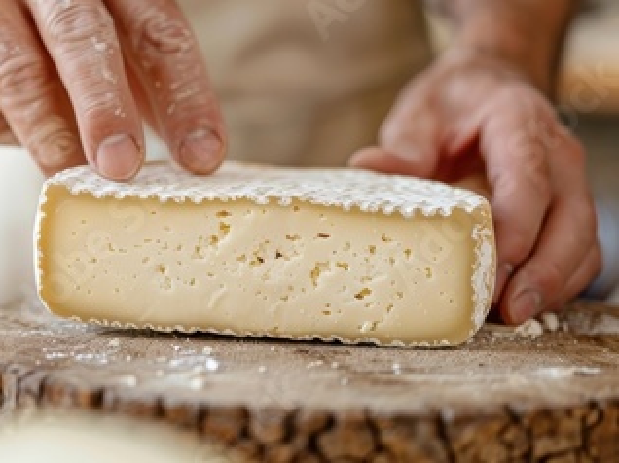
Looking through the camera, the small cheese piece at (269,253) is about 731 millimeters away.
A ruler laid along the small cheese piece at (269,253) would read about 170 millimeters.
